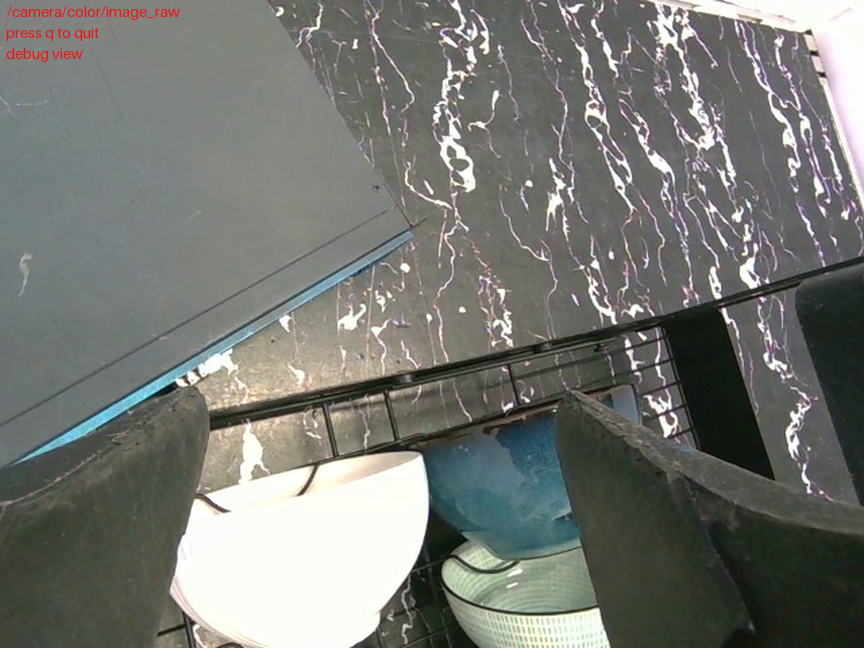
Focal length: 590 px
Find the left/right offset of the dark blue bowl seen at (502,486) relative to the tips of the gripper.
Relative to the jaws, the side-to-side position of the dark blue bowl seen at (502,486) is 5.2 cm right.
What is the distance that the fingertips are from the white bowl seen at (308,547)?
From the fingertips, the distance to the white bowl seen at (308,547) comes to 8.9 cm.
